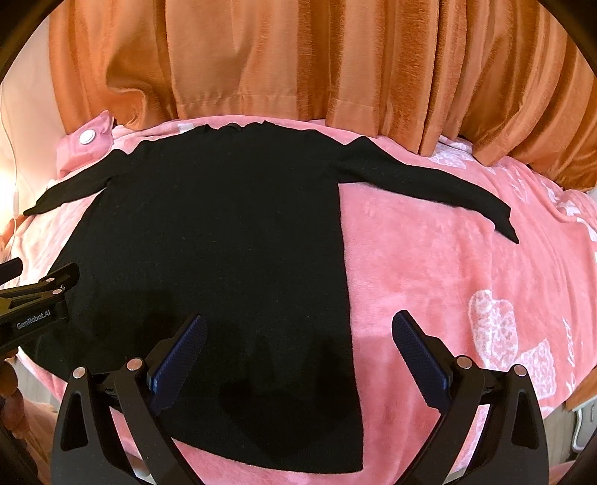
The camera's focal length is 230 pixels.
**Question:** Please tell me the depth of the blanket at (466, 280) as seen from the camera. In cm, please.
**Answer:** 21.6 centimeters

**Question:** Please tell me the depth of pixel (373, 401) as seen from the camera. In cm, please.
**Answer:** 15.2 centimeters

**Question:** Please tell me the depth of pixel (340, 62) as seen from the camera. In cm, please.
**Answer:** 32.7 centimeters

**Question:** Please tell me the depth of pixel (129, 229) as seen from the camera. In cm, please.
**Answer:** 24.2 centimeters

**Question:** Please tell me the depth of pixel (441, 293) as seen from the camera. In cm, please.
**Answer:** 21.4 centimeters

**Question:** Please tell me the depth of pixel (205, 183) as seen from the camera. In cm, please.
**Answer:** 29.6 centimeters

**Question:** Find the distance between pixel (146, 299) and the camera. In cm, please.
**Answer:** 18.9 centimeters

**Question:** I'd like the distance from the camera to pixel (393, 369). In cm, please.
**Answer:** 16.9 centimeters

